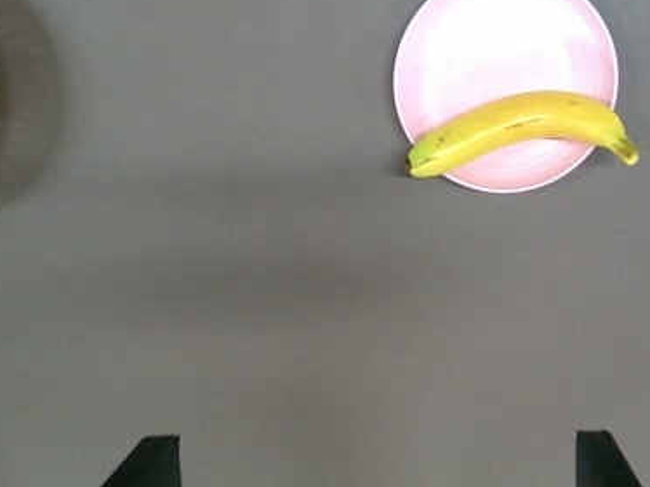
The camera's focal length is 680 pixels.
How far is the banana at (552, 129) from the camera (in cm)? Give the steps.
True size ≈ 17.1 cm
Opposite edges: (421, 137), (623, 125)
Size in the image = √((623 - 421)² + (137 - 125)²) = 202 px
Distance = focal length · true size / size in the image = 680 · 17.1 / 202 = 57.6 cm
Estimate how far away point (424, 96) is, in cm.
60.9
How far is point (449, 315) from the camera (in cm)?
66.1
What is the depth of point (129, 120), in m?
0.63
